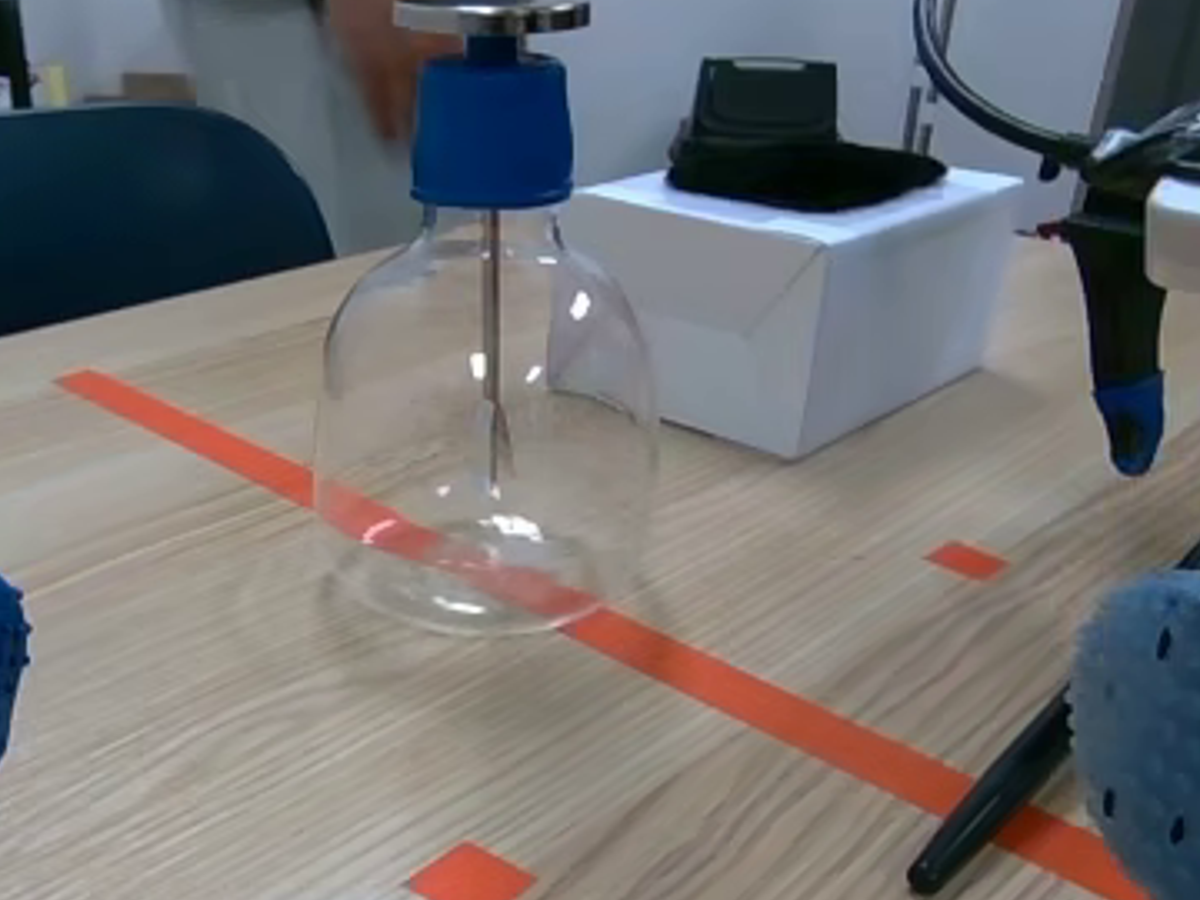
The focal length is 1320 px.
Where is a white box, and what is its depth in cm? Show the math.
Position in the image: (798, 328)
Endpoints: (791, 210), (794, 453)
Size in pixels = sqrt((794 - 791)^2 + (453 - 210)^2) = 243 px
True size ≈ 8.1 cm
Depth = focal length * true size / size in pixels = 1320 * 8.1 / 243 = 44.0 cm
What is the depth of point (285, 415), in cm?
49.3
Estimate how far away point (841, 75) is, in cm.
232.7
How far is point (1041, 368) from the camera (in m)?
0.550
